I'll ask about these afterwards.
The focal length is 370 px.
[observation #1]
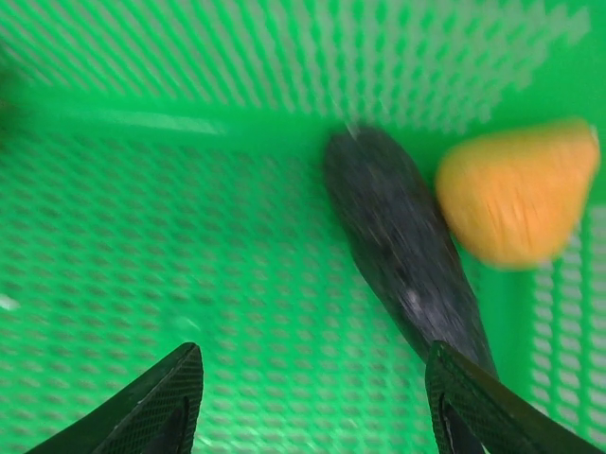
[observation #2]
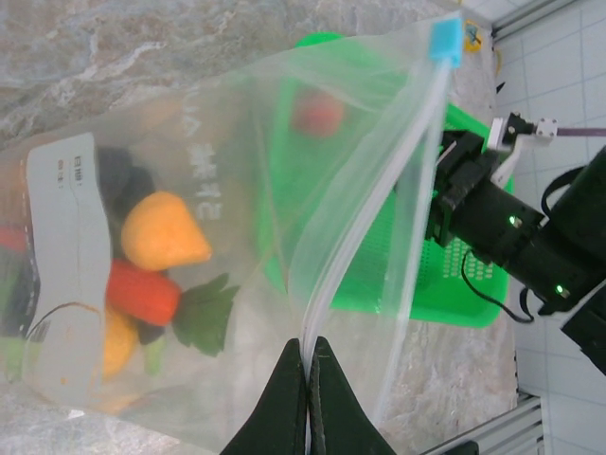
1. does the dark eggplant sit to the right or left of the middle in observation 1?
right
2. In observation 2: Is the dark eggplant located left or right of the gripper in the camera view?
left
